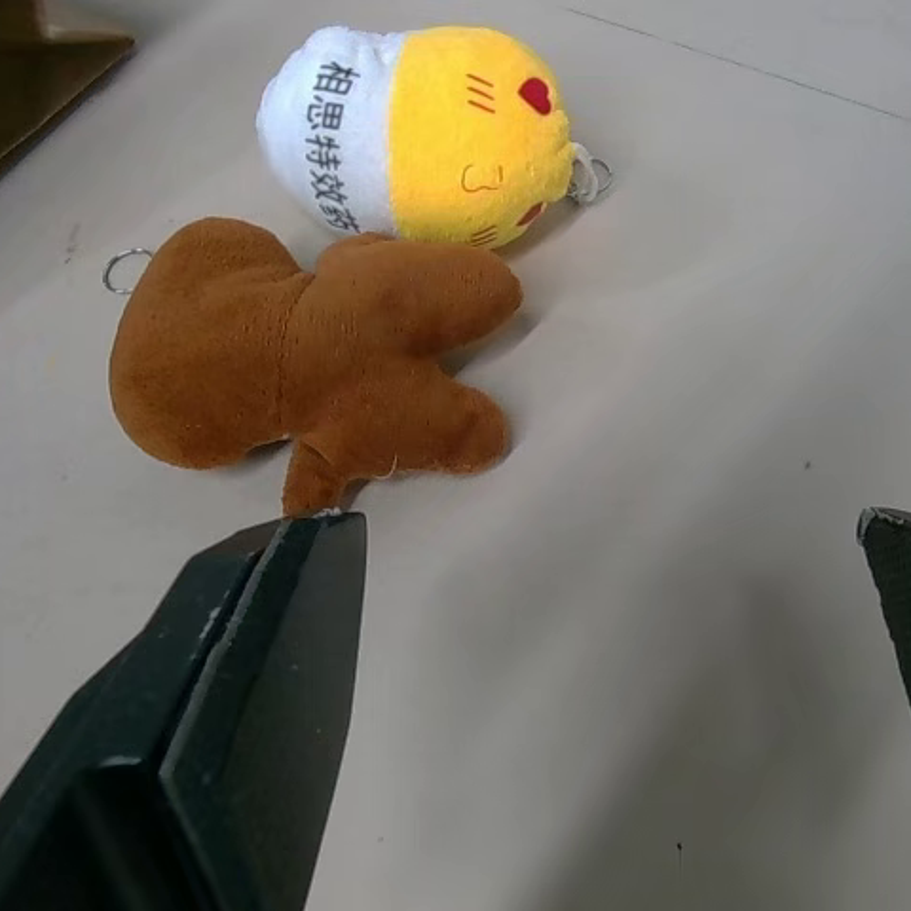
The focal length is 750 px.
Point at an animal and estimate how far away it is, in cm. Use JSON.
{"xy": [314, 371], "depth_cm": 18.2}
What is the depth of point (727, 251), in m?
0.227
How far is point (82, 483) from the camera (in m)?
0.204
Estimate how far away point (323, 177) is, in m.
0.214
